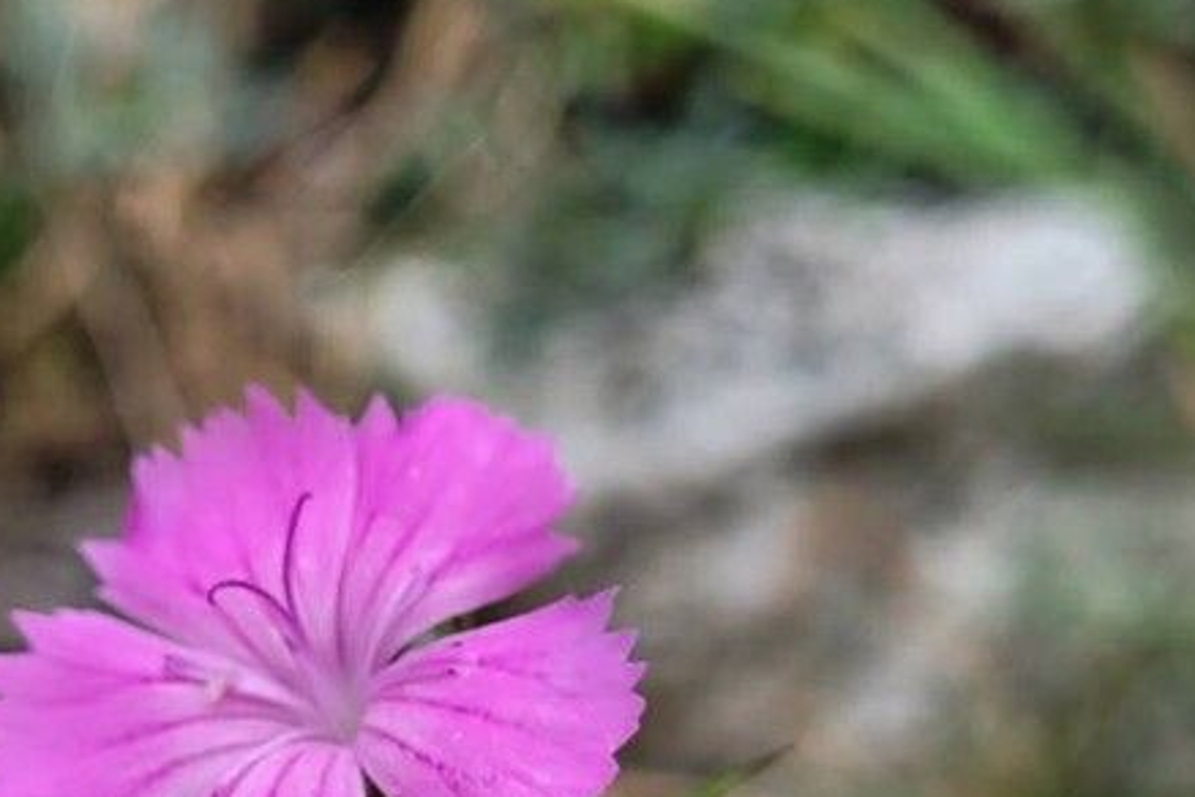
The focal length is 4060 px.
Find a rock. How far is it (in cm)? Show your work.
Location: (784, 334)
Edges: (402, 378), (1144, 268)
Apparent span = √((1144 − 402)² + (378 − 268)²) = 750 px
Actual span ≈ 5.3 cm
Depth = focal length × actual span / apparent span = 4060 × 5.3 / 750 = 28.7 cm
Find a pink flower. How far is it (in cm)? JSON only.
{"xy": [301, 691], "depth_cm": 15.5}
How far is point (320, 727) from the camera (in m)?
0.15
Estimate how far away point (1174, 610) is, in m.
0.26
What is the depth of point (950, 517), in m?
0.28
